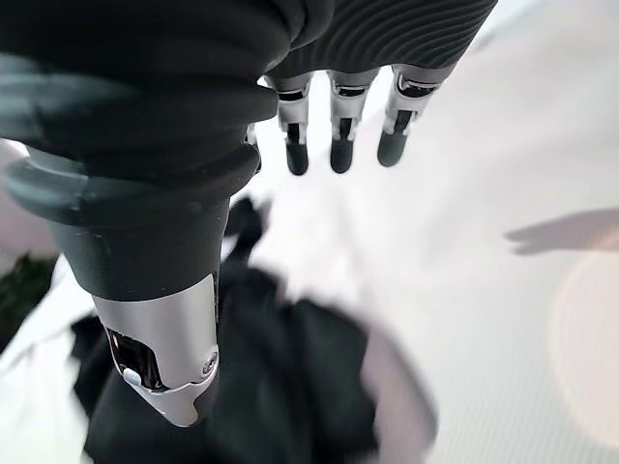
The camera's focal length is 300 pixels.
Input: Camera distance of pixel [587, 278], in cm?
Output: 17.8 centimetres
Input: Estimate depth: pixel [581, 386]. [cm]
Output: 15.6 centimetres
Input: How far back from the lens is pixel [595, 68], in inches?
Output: 10.6 inches
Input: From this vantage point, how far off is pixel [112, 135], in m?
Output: 0.042 metres
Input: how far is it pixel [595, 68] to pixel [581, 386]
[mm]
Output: 287 millimetres
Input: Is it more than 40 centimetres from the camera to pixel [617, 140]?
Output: no
